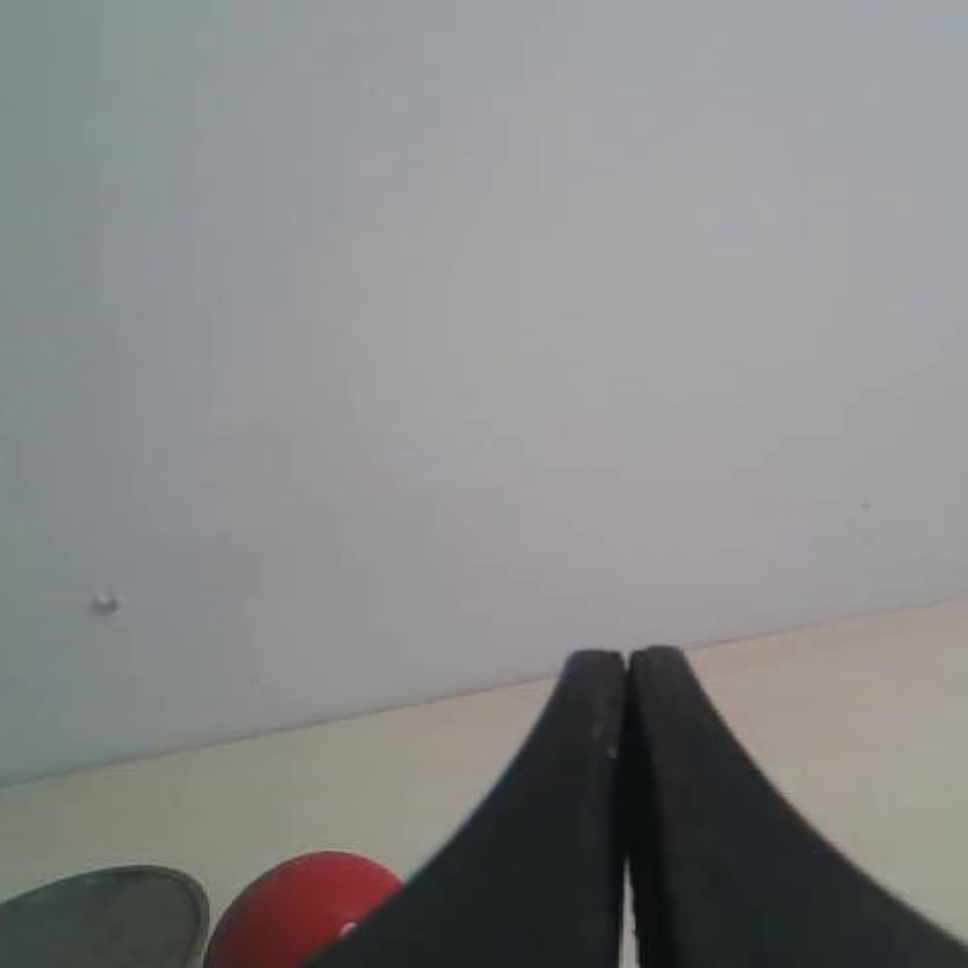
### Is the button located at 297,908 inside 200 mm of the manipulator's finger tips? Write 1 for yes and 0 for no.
0

